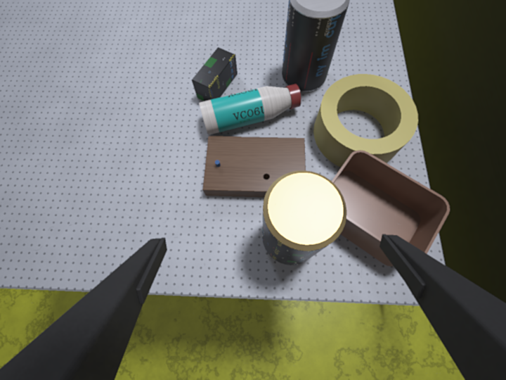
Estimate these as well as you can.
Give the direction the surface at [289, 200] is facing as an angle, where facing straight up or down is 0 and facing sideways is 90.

0 deg.

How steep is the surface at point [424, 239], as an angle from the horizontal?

90 deg.

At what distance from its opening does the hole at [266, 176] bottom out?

1.5cm.

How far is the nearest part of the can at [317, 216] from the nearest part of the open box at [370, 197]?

0.8cm.

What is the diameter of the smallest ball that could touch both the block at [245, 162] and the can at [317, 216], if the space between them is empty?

1.6cm.

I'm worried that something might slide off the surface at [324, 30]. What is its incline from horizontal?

90 deg.

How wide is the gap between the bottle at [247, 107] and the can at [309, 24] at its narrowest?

1.1cm.

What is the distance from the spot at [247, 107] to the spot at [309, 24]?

11.3cm.

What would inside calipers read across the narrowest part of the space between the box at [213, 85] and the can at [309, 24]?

6.6cm.

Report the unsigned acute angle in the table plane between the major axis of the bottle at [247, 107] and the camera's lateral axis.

16 deg.

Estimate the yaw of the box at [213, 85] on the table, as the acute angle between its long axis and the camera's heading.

34 deg.

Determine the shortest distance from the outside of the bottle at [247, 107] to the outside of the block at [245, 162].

0.5cm.

